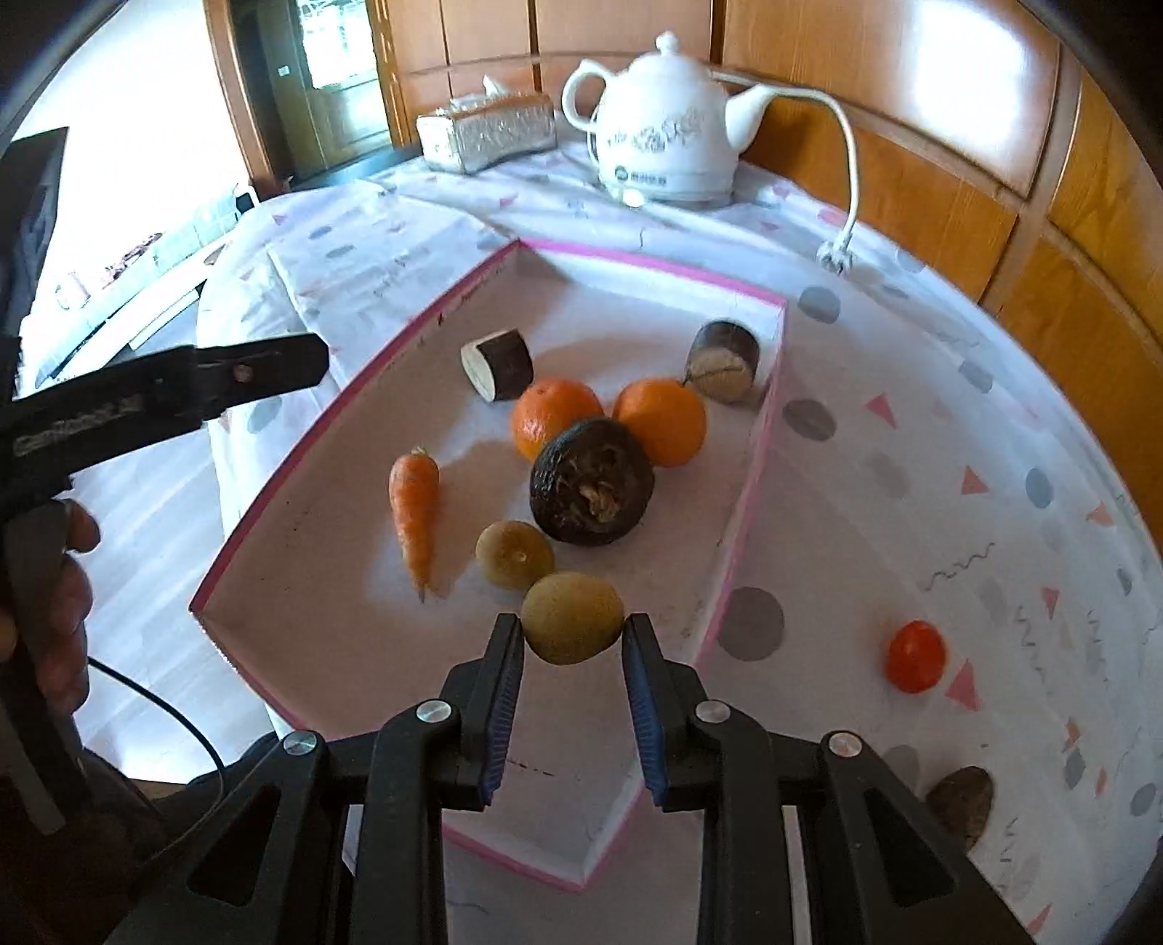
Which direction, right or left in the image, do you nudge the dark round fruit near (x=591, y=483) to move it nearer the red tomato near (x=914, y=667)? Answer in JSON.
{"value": "right"}

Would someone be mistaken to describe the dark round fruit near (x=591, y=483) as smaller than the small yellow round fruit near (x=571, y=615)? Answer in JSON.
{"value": "yes"}

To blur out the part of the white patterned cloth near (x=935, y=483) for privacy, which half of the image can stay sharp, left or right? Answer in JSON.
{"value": "left"}

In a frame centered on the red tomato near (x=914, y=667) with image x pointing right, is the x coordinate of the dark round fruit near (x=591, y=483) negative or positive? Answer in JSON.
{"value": "negative"}

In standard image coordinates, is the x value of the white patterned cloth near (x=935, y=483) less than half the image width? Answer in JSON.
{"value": "no"}

